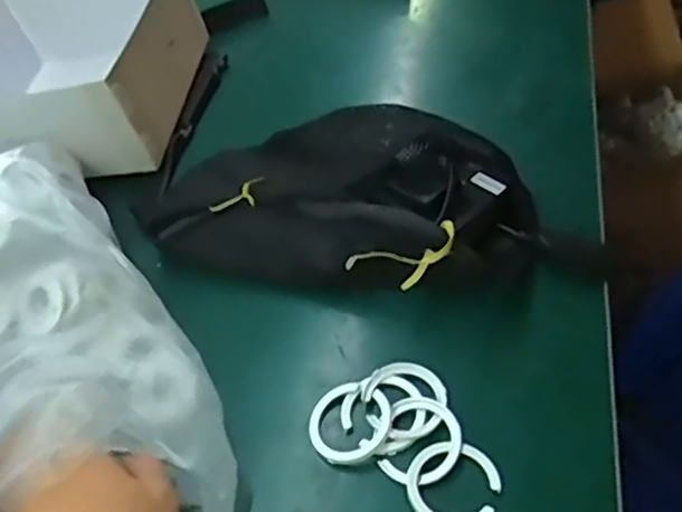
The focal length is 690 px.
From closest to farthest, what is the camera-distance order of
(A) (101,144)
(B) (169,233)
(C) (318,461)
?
(C) (318,461), (B) (169,233), (A) (101,144)

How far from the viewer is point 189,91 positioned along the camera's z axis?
25.64 inches

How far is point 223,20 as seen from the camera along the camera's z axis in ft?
2.54

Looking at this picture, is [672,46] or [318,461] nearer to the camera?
[318,461]

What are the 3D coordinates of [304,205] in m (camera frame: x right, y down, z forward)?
(-0.026, -0.037, 0.498)

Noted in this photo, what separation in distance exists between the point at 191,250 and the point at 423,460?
232 millimetres

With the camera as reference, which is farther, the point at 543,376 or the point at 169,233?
the point at 169,233

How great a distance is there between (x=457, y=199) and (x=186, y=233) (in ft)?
0.66

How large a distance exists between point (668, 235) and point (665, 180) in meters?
0.11

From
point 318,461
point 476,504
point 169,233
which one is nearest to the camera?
point 476,504

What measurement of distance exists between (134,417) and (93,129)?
0.27 m

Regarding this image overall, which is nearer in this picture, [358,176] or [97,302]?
[97,302]

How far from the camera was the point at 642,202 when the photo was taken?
1388mm

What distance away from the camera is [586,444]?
41.4 centimetres

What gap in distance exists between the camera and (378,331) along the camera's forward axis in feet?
1.54

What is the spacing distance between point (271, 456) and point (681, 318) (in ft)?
3.59

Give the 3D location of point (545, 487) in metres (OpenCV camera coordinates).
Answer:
(0.116, 0.131, 0.391)

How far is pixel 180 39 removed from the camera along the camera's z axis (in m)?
0.64

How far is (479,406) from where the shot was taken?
42.0 cm

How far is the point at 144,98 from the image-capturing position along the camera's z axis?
1.869 feet

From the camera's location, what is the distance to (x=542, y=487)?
39.0 cm

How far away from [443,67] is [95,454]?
60.0 centimetres

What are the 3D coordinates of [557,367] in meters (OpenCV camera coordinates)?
(0.140, 0.072, 0.445)
